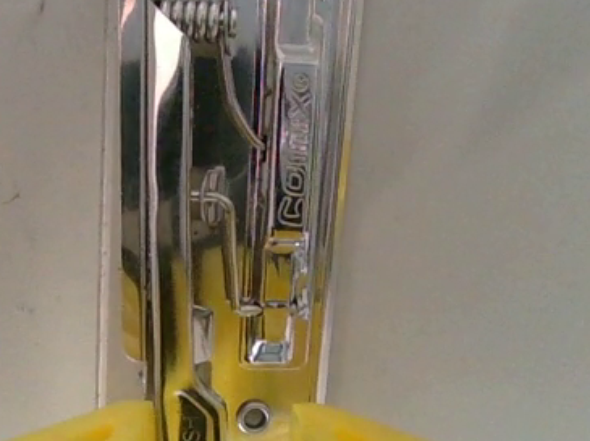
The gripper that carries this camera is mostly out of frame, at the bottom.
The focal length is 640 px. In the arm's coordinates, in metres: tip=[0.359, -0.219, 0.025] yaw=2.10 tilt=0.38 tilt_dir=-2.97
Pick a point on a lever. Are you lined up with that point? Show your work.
Lever: pixel (186, 338)
Where the gripper would land: (225, 435)
Gap right in the image ≈ -0.007 m
Gap up in the image ≈ 0.017 m
Image right, in the arm's axes = (cos(yaw), sin(yaw)) = (cos(2.10), sin(2.10)) = (-0.505, 0.863)
Image up, in the arm's axes = (-sin(yaw), cos(yaw)) = (-0.863, -0.505)
Move = gap right × image right + gap up × image up = -0.007 × (-0.505, 0.863) + 0.017 × (-0.863, -0.505) = (-0.011, -0.015) m
Goal = tip + move = (0.359, -0.219) + (-0.011, -0.015) = (0.348, -0.234) m
Length of the move = √((-0.011)² + (-0.015)²) = 0.019 m
Lined up (within 0.02 m)? 0.019 < 0.02, so yes
